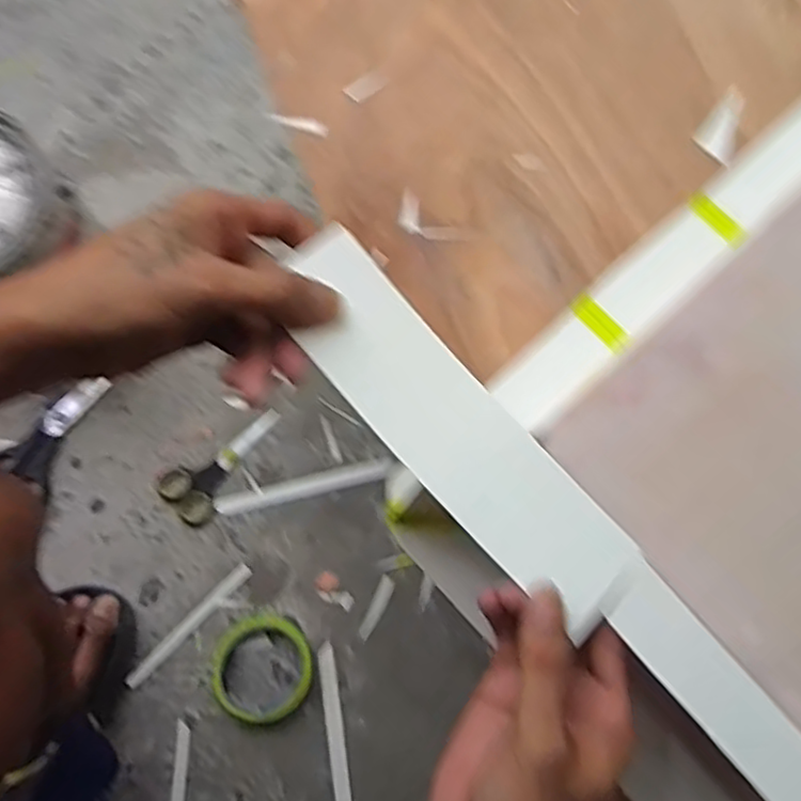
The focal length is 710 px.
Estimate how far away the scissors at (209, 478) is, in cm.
72.2
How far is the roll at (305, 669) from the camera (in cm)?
66.6
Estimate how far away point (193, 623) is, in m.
0.68
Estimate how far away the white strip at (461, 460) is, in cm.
34.5
